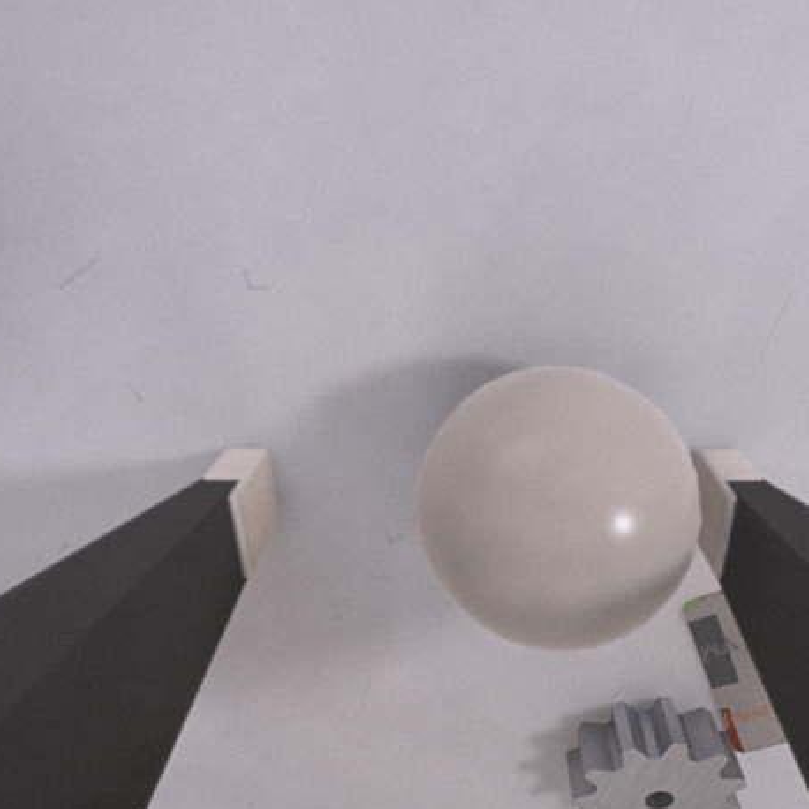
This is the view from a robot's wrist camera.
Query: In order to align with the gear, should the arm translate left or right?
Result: Right.
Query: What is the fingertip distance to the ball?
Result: Approx. 0.045 metres.
